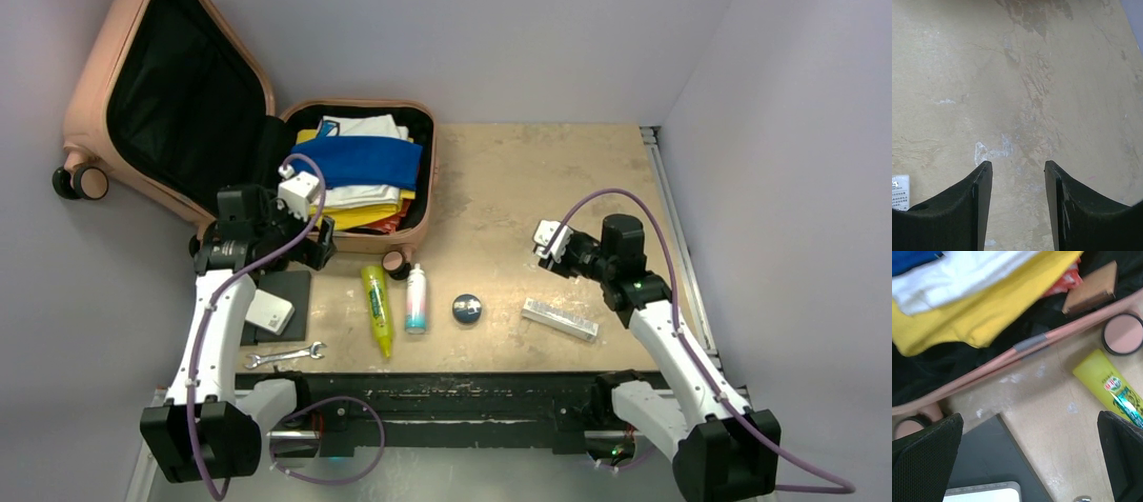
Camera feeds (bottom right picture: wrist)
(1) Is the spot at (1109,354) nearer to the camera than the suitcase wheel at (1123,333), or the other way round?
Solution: Should be the suitcase wheel at (1123,333).
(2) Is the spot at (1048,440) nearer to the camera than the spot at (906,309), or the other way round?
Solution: Should be the spot at (906,309).
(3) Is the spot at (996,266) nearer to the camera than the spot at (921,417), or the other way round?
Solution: Should be the spot at (996,266).
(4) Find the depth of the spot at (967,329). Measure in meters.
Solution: Roughly 0.275 m from the viewpoint.
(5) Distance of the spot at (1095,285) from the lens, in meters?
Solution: 0.267 m or so.
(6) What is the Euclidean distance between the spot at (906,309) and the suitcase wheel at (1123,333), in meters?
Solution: It's about 0.249 m.
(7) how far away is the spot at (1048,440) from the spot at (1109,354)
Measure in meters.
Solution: Just about 0.152 m.
